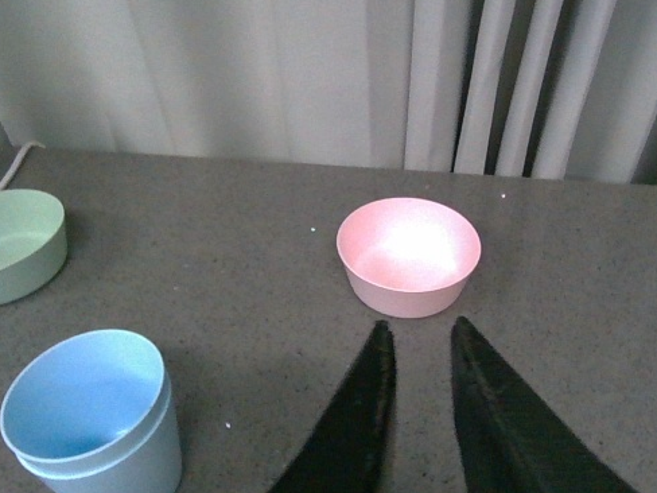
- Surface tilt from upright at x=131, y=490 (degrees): 6°
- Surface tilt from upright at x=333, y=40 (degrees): 5°
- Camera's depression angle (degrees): 40°
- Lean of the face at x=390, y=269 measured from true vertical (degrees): 86°
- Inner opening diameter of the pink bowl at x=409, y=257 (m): 0.11 metres
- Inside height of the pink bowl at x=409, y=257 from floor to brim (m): 0.04 metres
